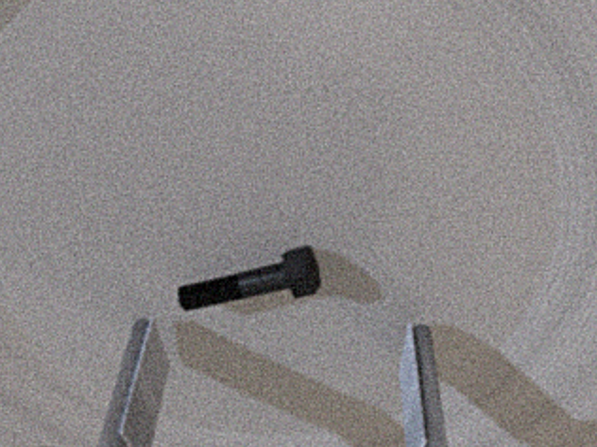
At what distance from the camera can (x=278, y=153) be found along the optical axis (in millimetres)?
98

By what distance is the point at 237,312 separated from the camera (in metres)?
0.123

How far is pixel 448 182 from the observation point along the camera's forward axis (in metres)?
0.099

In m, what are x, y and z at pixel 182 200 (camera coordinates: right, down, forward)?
(-0.023, -0.005, 0.105)

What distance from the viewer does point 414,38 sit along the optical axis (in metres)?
0.083

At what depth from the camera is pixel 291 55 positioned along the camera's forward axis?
0.086m

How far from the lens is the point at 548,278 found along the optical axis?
11.2 cm

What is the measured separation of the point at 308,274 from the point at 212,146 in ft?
0.101

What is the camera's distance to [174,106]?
93 millimetres

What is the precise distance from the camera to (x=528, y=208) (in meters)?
0.102

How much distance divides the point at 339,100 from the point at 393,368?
75 millimetres

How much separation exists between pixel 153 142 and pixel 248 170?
1.9 cm

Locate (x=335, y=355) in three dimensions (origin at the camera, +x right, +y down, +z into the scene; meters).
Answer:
(0.009, 0.033, 0.131)
